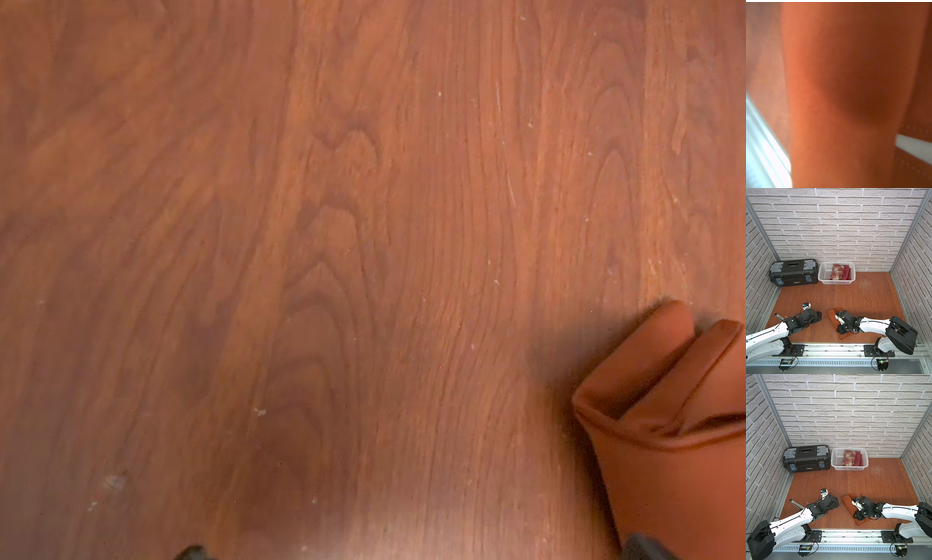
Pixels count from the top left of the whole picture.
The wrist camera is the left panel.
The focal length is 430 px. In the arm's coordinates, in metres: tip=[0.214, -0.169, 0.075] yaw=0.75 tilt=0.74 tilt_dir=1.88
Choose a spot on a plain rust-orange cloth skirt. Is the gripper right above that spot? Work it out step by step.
Plain rust-orange cloth skirt: pixel (716, 482)
Spot straight below the gripper: (359, 494)
Offset right in the picture ≈ 0.121 m
Offset up in the picture ≈ 0.004 m
Picture right, in the arm's axes = (cos(yaw), sin(yaw)) = (cos(0.75), sin(0.75)) = (0.732, 0.682)
Picture up, in the arm's axes = (-sin(yaw), cos(yaw)) = (-0.682, 0.732)
Move = offset right * picture right + offset up * picture up = 0.121 * (0.732, 0.682) + 0.004 * (-0.682, 0.732) = (0.086, 0.085) m
Target = tip + move = (0.214, -0.169) + (0.086, 0.085) = (0.300, -0.084) m
Distance to move = sqrt(0.086^2 + 0.085^2) = 0.121 m
Lined up (within 0.02 m)? 0.121 >= 0.02, so no
